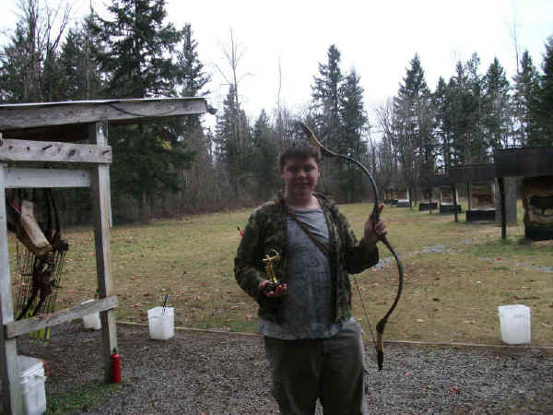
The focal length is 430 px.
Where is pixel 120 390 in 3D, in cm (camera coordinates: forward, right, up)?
(391, -141, -165)

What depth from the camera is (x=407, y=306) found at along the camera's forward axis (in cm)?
608

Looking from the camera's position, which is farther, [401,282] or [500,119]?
[500,119]

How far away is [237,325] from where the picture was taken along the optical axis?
5.60m

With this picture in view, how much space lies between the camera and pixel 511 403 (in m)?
3.33

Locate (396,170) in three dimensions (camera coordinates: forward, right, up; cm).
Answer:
(4169, 1153, 358)

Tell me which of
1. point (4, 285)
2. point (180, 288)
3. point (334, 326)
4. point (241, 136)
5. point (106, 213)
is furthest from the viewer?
point (241, 136)

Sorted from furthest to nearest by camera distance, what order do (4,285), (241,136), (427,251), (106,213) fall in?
(241,136), (427,251), (106,213), (4,285)

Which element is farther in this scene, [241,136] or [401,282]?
[241,136]

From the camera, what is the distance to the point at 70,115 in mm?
3770

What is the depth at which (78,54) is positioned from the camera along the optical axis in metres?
25.5

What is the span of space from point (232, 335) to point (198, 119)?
3325cm

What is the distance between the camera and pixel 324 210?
2379mm

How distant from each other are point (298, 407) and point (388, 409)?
146 cm

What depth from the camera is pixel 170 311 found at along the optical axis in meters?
5.15

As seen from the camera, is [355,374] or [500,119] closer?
[355,374]

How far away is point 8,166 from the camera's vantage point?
3428mm

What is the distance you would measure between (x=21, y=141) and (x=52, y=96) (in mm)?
21199

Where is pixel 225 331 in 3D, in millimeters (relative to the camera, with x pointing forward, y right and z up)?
(5297, -623, -1510)

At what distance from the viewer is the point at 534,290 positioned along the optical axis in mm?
6508

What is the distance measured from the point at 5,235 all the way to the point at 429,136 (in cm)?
4537

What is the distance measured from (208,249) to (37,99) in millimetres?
11972

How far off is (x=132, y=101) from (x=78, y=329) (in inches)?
132
